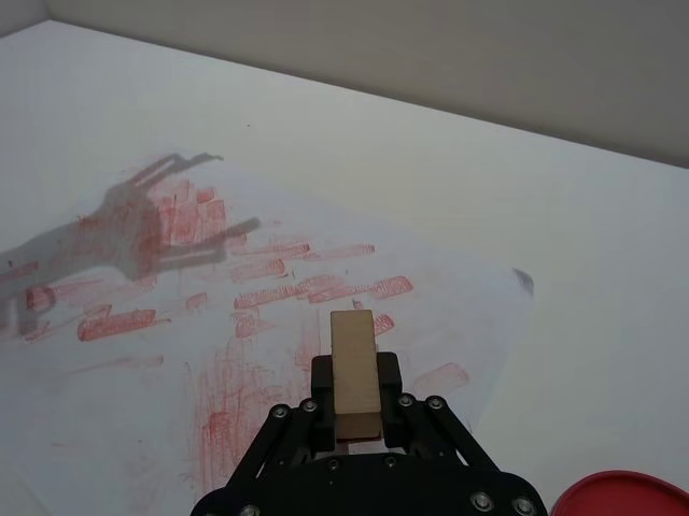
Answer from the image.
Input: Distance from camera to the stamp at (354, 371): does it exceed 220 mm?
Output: Nope
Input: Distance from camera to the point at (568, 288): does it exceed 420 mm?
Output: Nope
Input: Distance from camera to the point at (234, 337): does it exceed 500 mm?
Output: Nope
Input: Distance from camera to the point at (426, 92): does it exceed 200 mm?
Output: Yep
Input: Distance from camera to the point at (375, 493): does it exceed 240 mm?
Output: Nope
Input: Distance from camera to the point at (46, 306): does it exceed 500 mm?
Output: Nope
